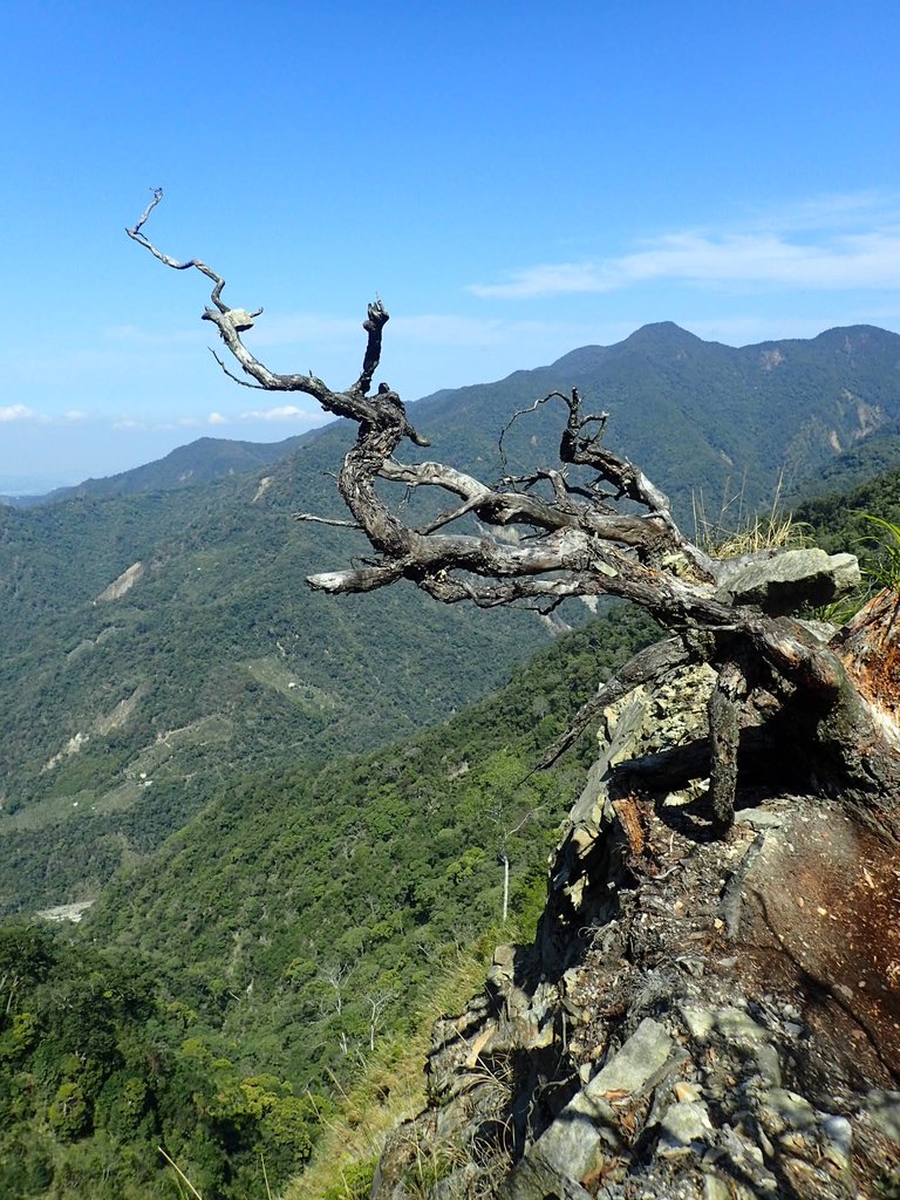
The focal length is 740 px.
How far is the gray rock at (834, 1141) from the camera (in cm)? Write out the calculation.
Endpoints: (838, 1115), (838, 1167)
Physical size ≈ 19.6 cm
Apparent size = 1167 − 1115 = 52 px
Depth = focal length × physical size / apparent size = 740 × 19.6 / 52 = 278.9 cm
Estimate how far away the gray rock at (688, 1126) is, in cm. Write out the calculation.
Endpoints: (660, 1129), (712, 1129)
Physical size ≈ 21.4 cm
Apparent size = 712 − 660 = 52 px
Depth = focal length × physical size / apparent size = 740 × 21.4 / 52 = 304.5 cm
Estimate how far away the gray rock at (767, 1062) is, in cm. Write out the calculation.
Endpoints: (764, 1044), (775, 1086)
Physical size ≈ 19.0 cm
Apparent size = √((775 − 764)² + (1086 − 1044)²) = 43 px
Depth = focal length × physical size / apparent size = 740 × 19.0 / 43 = 327.0 cm
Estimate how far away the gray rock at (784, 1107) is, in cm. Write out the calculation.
Endpoints: (760, 1110), (814, 1110)
Physical size ≈ 21.4 cm
Apparent size = 814 − 760 = 54 px
Depth = focal length × physical size / apparent size = 740 × 21.4 / 54 = 293.3 cm
